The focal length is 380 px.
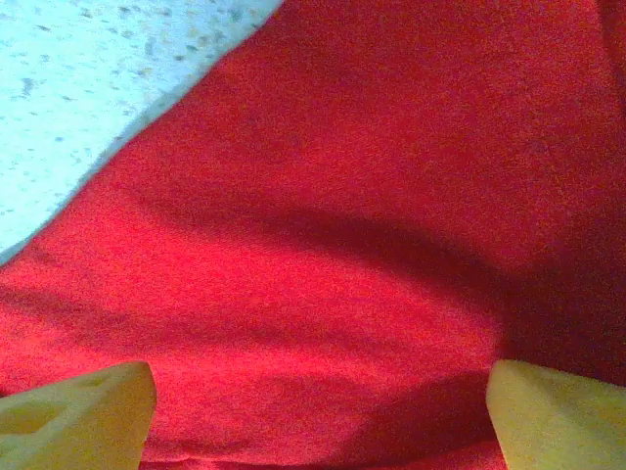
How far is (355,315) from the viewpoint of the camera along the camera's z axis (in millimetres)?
122

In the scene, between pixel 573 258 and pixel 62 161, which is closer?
pixel 573 258

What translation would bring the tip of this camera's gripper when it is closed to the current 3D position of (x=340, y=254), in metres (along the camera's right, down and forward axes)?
(0.006, -0.030, 0.022)

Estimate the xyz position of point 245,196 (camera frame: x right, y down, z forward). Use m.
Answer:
(-0.022, -0.014, 0.122)

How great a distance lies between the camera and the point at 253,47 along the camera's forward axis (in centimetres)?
10.2

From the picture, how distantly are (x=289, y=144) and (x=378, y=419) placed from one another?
4.03 inches

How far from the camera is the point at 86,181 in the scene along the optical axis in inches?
5.90

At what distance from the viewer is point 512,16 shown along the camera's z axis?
78 mm

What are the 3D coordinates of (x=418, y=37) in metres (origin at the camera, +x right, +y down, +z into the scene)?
(0.024, -0.046, 0.086)

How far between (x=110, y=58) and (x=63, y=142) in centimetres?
4.6

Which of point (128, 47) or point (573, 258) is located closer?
point (573, 258)

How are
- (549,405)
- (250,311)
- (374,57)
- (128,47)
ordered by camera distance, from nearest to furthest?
(549,405) < (374,57) < (128,47) < (250,311)

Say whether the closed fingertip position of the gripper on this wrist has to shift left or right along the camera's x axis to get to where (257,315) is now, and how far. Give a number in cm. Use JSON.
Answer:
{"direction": "left", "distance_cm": 2.2}

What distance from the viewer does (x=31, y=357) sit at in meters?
0.207

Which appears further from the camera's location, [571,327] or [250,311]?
[250,311]

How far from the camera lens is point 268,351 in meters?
0.142

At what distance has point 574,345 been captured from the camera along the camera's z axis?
0.099 m

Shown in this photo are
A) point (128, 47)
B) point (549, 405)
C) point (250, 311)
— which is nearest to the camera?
point (549, 405)

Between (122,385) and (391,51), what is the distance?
96 mm

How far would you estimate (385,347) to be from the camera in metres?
0.122

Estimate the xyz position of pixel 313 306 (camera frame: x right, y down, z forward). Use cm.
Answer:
(0.0, 2.3, 12.8)

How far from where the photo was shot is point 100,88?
0.131 metres

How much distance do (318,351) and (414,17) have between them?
103mm

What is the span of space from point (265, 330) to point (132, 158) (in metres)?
0.077

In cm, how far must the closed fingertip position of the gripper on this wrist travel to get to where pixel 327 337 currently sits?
3.7

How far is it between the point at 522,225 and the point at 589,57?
0.124 ft

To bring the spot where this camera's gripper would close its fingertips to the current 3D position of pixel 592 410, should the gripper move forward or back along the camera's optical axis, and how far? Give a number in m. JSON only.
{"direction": "back", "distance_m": 0.025}
